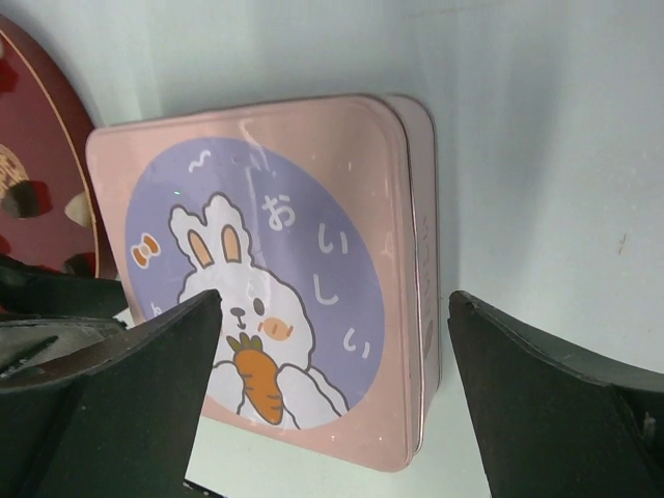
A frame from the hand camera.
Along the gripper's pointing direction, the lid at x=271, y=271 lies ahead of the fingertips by 1.4 inches.
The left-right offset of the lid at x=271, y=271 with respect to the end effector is 1.2 inches left.
